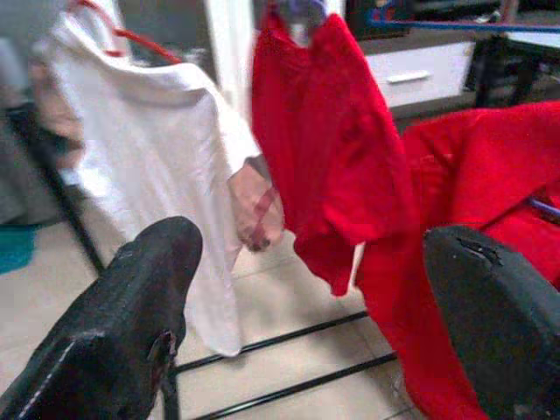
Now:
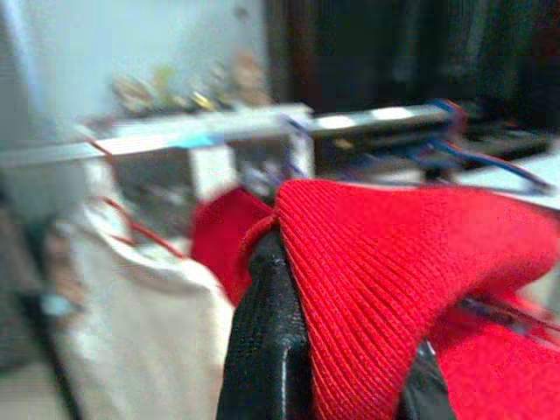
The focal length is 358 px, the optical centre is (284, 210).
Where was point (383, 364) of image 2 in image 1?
moved
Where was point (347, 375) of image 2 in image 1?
moved
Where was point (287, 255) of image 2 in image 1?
on the gripper
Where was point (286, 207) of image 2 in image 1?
moved
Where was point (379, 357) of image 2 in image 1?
moved
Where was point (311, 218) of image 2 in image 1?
moved
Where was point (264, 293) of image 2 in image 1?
on the gripper
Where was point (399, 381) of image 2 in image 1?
on the gripper
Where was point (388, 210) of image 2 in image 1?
moved
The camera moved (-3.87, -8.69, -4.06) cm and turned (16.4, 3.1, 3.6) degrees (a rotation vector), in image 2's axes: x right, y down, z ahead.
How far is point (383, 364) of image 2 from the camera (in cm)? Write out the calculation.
In image 1: it moved, so can't triangulate
Estimated depth ~ 5.2 cm
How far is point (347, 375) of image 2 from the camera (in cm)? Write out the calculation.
In image 1: it moved, so can't triangulate
Estimated depth ~ 5.3 cm
